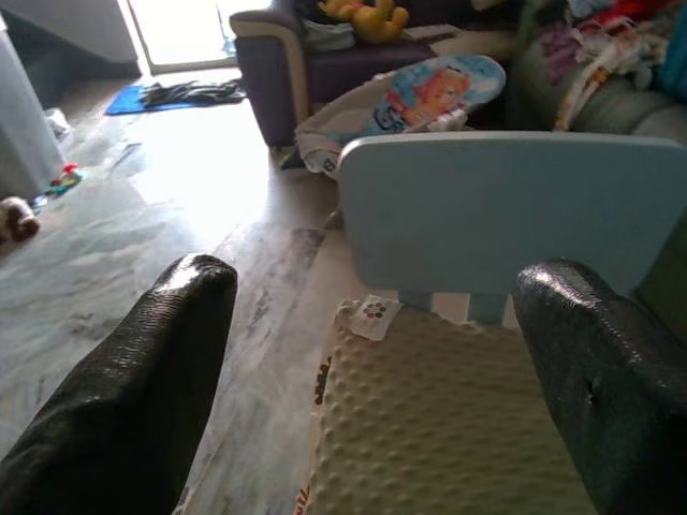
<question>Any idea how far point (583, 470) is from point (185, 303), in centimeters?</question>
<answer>7.5 centimeters</answer>
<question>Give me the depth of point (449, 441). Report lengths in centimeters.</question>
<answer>44.6 centimeters</answer>
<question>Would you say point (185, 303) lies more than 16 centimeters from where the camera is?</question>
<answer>No</answer>
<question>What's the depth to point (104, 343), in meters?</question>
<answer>0.067 meters</answer>
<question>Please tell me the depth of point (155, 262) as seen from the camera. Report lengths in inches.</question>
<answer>52.0 inches</answer>
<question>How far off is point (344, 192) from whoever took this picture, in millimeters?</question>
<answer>493 millimeters</answer>
